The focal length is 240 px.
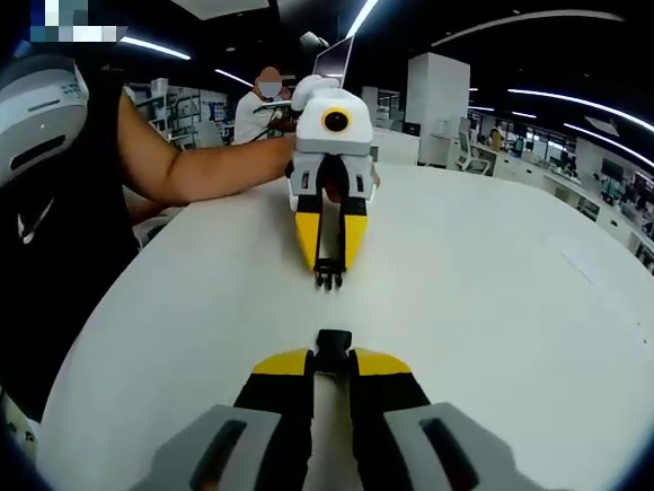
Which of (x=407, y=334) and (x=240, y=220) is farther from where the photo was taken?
(x=240, y=220)

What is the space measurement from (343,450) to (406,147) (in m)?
2.177

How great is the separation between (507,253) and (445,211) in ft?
0.412

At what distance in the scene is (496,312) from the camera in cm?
15.1

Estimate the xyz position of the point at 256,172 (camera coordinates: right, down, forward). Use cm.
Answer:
(-10.7, -11.1, 33.8)

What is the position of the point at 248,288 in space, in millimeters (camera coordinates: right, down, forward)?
(-63, 34, 181)

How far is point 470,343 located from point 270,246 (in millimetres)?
199

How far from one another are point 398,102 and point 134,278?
6059mm

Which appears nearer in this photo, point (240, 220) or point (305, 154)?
point (305, 154)

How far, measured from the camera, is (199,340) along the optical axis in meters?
0.132

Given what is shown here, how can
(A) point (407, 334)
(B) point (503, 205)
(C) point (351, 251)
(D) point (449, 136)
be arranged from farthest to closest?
(D) point (449, 136) > (B) point (503, 205) > (C) point (351, 251) > (A) point (407, 334)

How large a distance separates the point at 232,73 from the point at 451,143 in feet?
17.796

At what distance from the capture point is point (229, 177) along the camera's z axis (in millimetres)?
334

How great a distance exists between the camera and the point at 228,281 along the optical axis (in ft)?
0.612

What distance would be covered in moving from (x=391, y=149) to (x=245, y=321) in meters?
2.080

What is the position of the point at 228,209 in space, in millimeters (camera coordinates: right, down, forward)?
(-145, -53, 325)

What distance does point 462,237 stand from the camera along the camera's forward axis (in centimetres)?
25.9

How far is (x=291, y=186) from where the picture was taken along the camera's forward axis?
0.732 feet

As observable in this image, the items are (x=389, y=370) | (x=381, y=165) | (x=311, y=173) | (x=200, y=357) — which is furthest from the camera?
(x=381, y=165)

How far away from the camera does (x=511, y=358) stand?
11.2 centimetres

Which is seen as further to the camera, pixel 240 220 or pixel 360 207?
pixel 240 220

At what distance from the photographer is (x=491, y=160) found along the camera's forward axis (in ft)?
8.153

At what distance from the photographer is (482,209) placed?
355 mm
